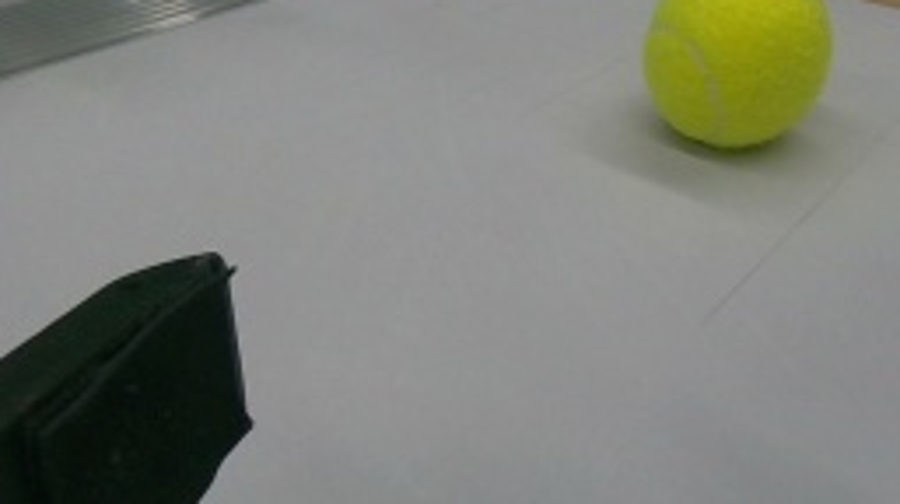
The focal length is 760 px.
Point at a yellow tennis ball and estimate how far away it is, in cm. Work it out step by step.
Pixel: (737, 47)
Edges: (646, 50), (831, 50)
Size in the image = 831 − 646 = 185 px
True size ≈ 6.2 cm
Depth = focal length × true size / size in the image = 760 × 6.2 / 185 = 25.5 cm
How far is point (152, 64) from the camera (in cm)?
34.8
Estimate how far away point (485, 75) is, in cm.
33.8
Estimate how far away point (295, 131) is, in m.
0.296
